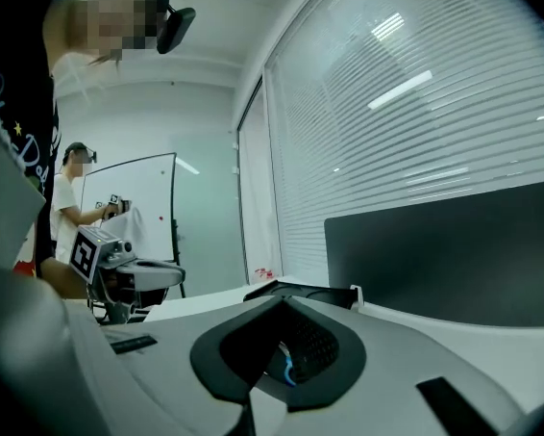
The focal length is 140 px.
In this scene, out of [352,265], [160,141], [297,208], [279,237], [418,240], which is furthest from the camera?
[160,141]

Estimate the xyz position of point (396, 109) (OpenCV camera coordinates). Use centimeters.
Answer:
(34.0, -31.0, 26.5)

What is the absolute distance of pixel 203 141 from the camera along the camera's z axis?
1.695 m

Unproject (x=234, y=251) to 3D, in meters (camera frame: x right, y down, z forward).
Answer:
(-0.446, 0.391, 1.653)

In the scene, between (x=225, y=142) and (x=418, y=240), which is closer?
(x=418, y=240)

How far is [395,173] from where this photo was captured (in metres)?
0.298

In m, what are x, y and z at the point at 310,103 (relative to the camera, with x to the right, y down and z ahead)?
(0.175, -0.547, 0.572)

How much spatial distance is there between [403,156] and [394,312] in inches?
16.08

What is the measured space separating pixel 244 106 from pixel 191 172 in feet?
3.249

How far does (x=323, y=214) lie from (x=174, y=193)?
1.644 m

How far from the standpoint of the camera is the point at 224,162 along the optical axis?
176.0 centimetres

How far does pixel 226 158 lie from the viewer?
177.9 centimetres

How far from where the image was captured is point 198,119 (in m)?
1.701

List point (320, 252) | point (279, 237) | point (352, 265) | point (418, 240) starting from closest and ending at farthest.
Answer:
1. point (418, 240)
2. point (352, 265)
3. point (320, 252)
4. point (279, 237)

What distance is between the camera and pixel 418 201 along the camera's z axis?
249 millimetres

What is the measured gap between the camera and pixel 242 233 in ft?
5.648

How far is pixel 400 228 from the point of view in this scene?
10.30 inches

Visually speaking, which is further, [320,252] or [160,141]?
[160,141]

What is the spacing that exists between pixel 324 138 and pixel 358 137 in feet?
0.538

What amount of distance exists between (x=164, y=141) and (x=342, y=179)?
6.887 feet

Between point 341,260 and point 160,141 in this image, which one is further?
point 160,141

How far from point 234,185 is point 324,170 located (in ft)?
4.659

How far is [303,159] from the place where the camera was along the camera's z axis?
0.647 meters
